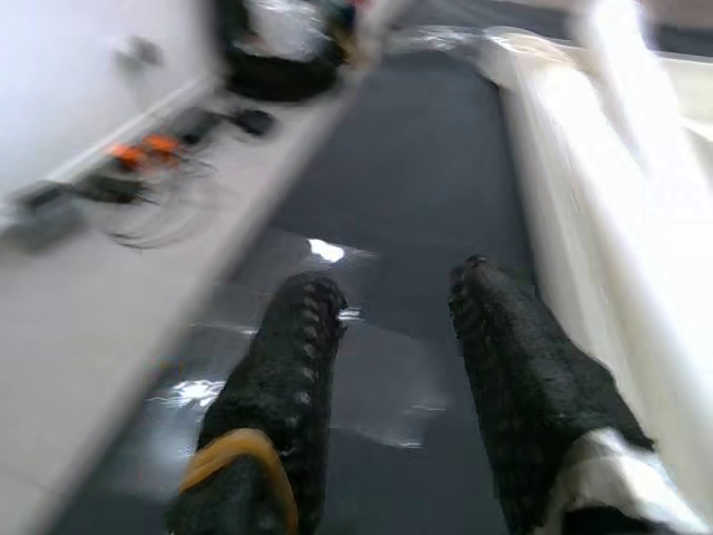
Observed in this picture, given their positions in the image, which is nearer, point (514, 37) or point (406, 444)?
point (406, 444)

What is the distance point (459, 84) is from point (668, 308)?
29.7 centimetres

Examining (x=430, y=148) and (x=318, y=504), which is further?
(x=430, y=148)

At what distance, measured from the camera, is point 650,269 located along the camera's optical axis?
0.182 meters

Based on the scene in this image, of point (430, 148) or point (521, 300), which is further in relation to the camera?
point (430, 148)

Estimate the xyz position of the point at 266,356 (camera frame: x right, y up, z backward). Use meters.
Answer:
(-0.014, -0.014, -0.068)

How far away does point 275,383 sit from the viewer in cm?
6.4

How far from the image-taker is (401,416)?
0.181 metres

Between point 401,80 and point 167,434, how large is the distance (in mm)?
343

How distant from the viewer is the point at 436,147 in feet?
1.081

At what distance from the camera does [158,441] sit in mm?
171

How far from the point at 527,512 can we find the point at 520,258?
0.670 ft

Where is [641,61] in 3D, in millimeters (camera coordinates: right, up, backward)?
(190, 133, -303)

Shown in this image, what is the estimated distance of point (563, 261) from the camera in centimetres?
23.2

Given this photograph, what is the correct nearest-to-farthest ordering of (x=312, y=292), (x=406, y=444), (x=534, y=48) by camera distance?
1. (x=312, y=292)
2. (x=406, y=444)
3. (x=534, y=48)

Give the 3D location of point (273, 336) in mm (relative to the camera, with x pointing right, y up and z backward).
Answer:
(-13, -12, -72)

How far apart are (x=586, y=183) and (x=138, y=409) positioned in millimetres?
239

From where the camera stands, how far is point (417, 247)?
9.98 inches

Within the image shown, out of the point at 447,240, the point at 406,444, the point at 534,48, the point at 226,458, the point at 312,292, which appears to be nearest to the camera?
the point at 226,458

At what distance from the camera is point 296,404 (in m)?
0.063

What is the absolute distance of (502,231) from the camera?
26.7 cm

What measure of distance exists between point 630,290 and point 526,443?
0.494 ft

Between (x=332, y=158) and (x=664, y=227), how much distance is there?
0.197 meters
